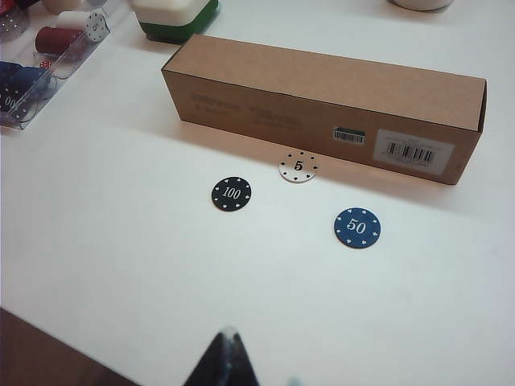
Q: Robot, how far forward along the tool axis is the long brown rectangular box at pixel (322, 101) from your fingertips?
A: Roughly 24.6 cm.
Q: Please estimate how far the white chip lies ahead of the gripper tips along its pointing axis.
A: Roughly 25.5 cm.
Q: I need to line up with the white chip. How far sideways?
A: Close to 4.0 cm to the right.
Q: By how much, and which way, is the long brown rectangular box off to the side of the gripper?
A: Roughly 5.5 cm to the right for the long brown rectangular box.
